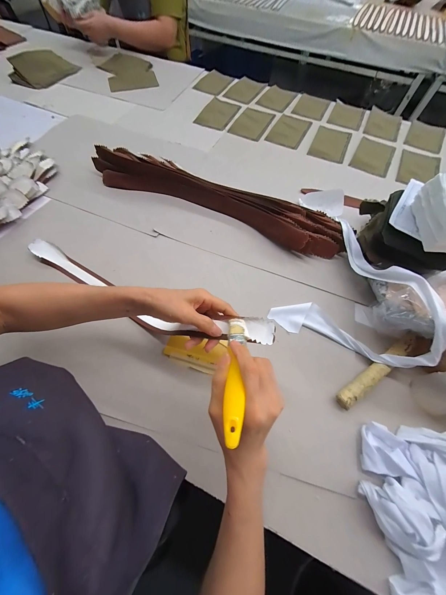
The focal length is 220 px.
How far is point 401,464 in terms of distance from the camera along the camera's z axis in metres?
0.317

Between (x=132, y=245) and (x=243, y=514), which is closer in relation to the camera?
(x=243, y=514)

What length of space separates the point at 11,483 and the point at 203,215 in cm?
54.6

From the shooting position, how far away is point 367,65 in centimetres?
128.6

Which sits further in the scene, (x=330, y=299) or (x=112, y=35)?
(x=112, y=35)

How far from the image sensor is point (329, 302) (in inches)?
18.23

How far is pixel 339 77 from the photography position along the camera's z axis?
4.696ft

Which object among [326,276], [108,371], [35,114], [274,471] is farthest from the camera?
[35,114]

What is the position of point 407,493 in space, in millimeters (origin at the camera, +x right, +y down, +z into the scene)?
(252, 268, 298)

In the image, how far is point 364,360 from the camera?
406 mm

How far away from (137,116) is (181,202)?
1.742ft

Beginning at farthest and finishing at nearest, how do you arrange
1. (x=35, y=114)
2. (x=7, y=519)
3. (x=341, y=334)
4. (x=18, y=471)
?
(x=35, y=114), (x=341, y=334), (x=18, y=471), (x=7, y=519)

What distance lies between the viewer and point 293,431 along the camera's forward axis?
13.99 inches

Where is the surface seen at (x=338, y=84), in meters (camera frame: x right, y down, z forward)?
(0.773, -1.425, 1.463)

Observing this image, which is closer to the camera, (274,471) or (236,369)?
(236,369)

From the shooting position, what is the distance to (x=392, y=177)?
64.7 cm

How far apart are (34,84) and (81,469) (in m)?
1.208

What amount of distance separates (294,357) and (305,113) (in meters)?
0.884

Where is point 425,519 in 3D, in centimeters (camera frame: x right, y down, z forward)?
(25.9, 28.4, 27.9)

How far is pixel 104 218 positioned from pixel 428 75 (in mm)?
2003

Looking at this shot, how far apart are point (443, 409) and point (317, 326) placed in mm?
224

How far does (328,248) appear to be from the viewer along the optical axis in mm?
499

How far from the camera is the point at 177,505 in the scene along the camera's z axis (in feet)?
1.357
